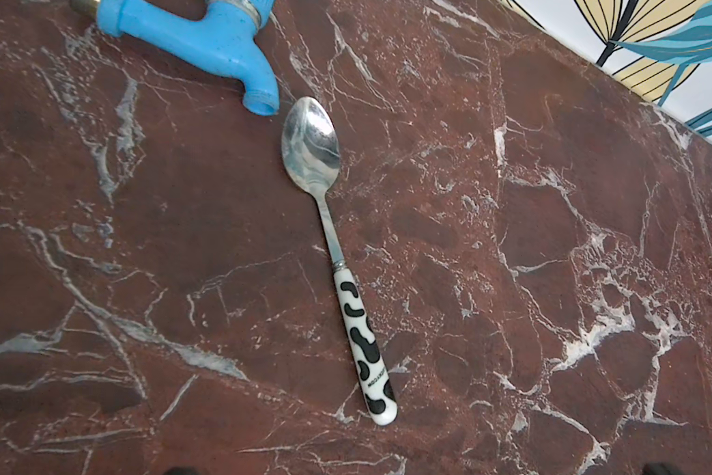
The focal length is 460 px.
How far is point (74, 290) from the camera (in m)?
0.206
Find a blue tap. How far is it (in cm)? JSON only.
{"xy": [205, 20], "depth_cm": 25.9}
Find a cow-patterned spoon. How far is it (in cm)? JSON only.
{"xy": [332, 255], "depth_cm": 27.0}
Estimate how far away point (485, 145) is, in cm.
37.5
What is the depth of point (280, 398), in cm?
23.3
